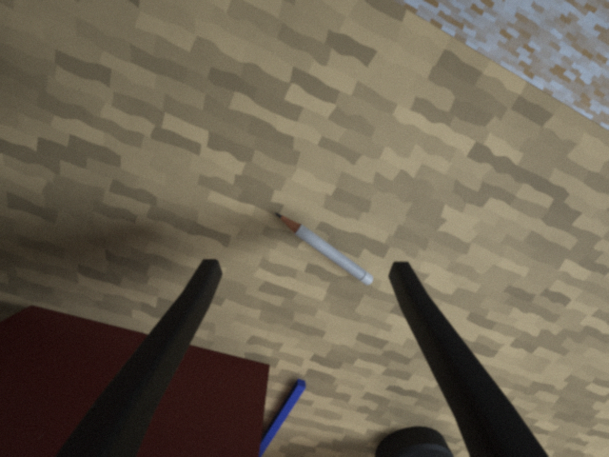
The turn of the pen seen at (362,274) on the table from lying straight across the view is 38 degrees.
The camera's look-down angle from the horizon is 73 degrees.
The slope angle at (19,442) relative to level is 90 degrees.
